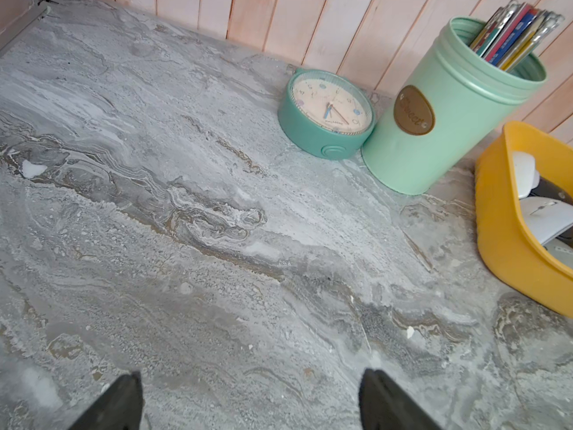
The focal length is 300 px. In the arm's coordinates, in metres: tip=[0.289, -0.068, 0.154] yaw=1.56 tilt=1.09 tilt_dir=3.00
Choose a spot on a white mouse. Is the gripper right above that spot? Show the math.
White mouse: at (550, 216)
Spot straight below the gripper: (203, 409)
Offset right in the picture ~ 0.364 m
Offset up in the picture ~ 0.173 m
Picture right, in the arm's axes = (cos(yaw), sin(yaw)) = (cos(1.56), sin(1.56)) = (0.011, 1.000)
Picture up, in the arm's axes = (-sin(yaw), cos(yaw)) = (-1.000, 0.011)
Move = offset right * picture right + offset up * picture up = 0.364 * (0.011, 1.000) + 0.173 * (-1.000, 0.011) = (-0.169, 0.366) m
Target = tip + move = (0.289, -0.068) + (-0.169, 0.366) = (0.120, 0.298) m
Length of the move = sqrt((-0.169)**2 + 0.366**2) = 0.403 m
Lined up (within 0.02 m)? 0.403 >= 0.02, so no
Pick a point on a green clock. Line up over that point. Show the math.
Green clock: at (327, 115)
Spot straight below the gripper: (203, 409)
Offset right in the picture ~ 0.121 m
Offset up in the picture ~ 0.287 m
Picture right, in the arm's axes = (cos(yaw), sin(yaw)) = (cos(1.56), sin(1.56)) = (0.011, 1.000)
Picture up, in the arm's axes = (-sin(yaw), cos(yaw)) = (-1.000, 0.011)
Move = offset right * picture right + offset up * picture up = 0.121 * (0.011, 1.000) + 0.287 * (-1.000, 0.011) = (-0.286, 0.124) m
Target = tip + move = (0.289, -0.068) + (-0.286, 0.124) = (0.003, 0.056) m
Length of the move = sqrt((-0.286)**2 + 0.124**2) = 0.312 m
Lined up to begin with (within 0.02 m)? 0.312 >= 0.02, so no
